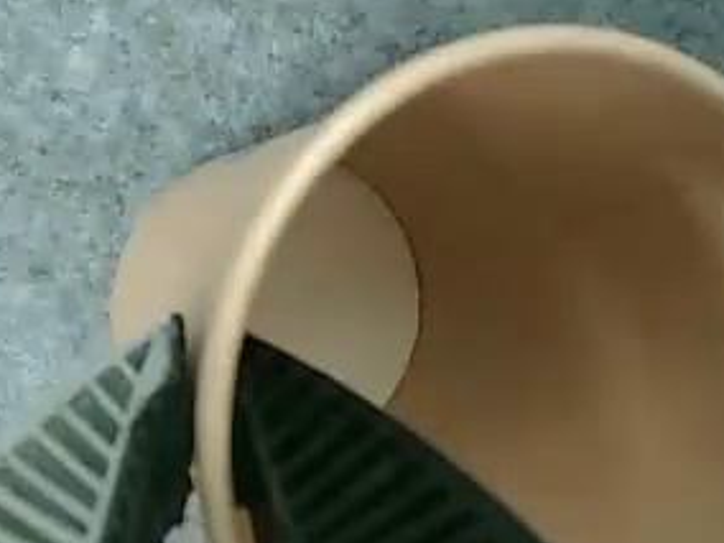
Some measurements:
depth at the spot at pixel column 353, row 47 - 0.183m
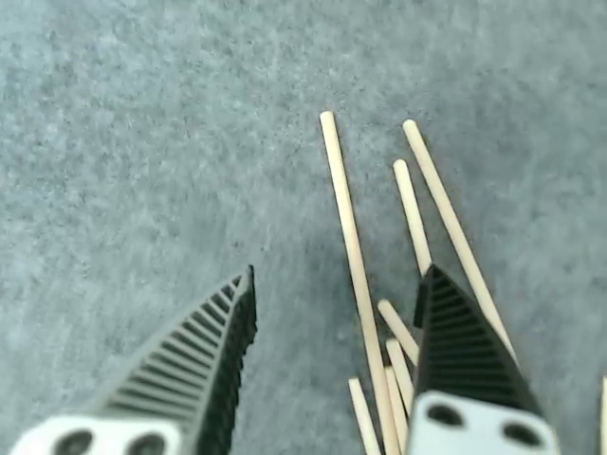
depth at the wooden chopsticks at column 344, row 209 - 0.188m
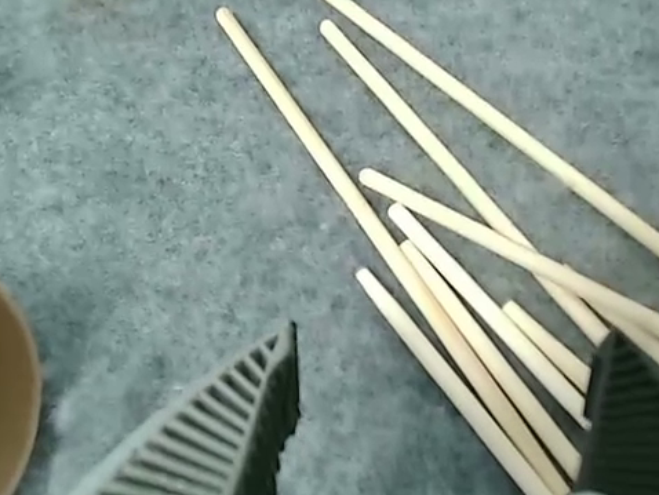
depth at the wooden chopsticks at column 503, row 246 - 0.178m
